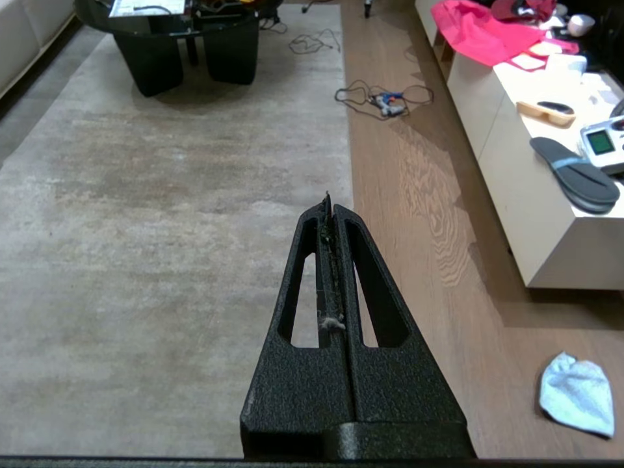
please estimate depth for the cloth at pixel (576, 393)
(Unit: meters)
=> 1.11 m.
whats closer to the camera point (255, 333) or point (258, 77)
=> Point (255, 333).
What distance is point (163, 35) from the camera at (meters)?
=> 1.66 m.
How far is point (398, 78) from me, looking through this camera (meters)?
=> 2.22 m.
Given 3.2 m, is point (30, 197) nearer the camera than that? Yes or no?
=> Yes.
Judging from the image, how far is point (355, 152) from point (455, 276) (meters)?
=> 0.70 m.
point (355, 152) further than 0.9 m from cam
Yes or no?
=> Yes.
